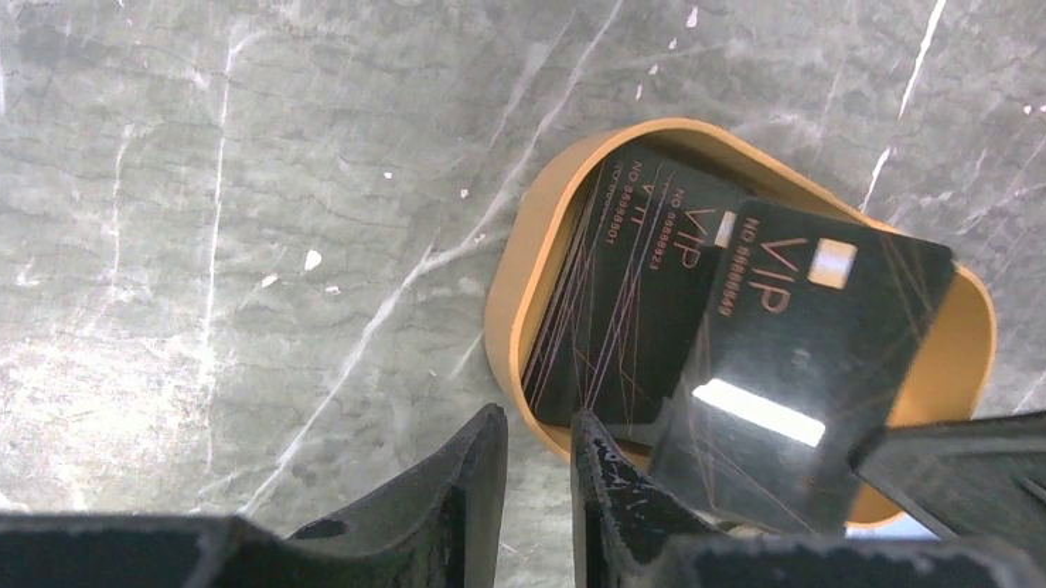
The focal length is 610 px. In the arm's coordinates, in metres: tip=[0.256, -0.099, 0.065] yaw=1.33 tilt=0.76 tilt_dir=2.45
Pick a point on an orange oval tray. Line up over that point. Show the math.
Orange oval tray: at (510, 319)
Spot straight below the gripper: (490, 372)
Gap right in the picture ≈ -0.001 m
Gap up in the picture ≈ 0.019 m
Picture right, in the arm's axes = (cos(yaw), sin(yaw)) = (cos(1.33), sin(1.33)) = (0.238, 0.971)
Picture up, in the arm's axes = (-sin(yaw), cos(yaw)) = (-0.971, 0.238)
Move = gap right · picture right + gap up · picture up = -0.001 · (0.238, 0.971) + 0.019 · (-0.971, 0.238) = (-0.019, 0.004) m
Goal = tip + move = (0.256, -0.099) + (-0.019, 0.004) = (0.237, -0.095) m
Distance to move = √((-0.019)² + 0.004²) = 0.019 m
Lined up to begin with (within 0.02 m)? 0.019 < 0.02, so yes
